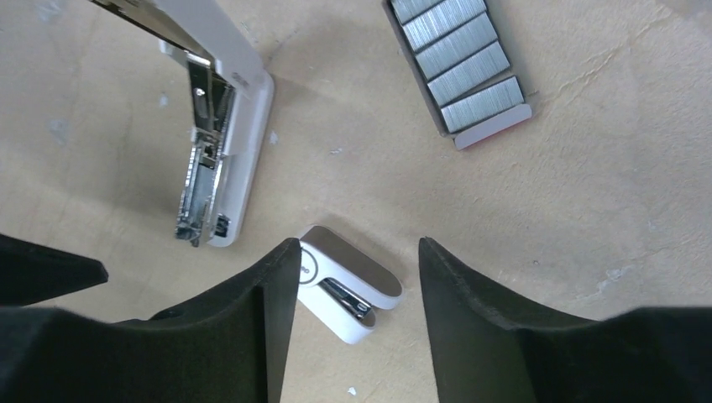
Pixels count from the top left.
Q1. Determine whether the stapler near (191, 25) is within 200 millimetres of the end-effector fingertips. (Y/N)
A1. Y

